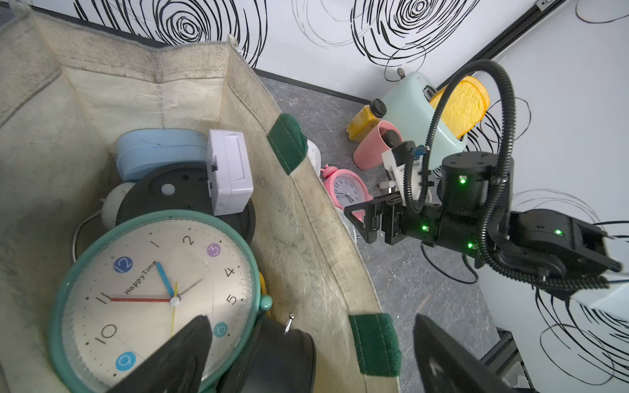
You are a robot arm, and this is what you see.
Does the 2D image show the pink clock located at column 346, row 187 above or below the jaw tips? Above
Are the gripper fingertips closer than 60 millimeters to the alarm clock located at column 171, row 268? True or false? False
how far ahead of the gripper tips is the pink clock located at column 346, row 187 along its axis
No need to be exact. 37 centimeters
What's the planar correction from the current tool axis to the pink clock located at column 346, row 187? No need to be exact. Right by 7 centimeters, down by 11 centimeters
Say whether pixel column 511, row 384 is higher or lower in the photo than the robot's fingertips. Lower
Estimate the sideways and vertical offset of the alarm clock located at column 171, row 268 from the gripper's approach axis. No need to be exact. Left by 11 centimeters, down by 3 centimeters
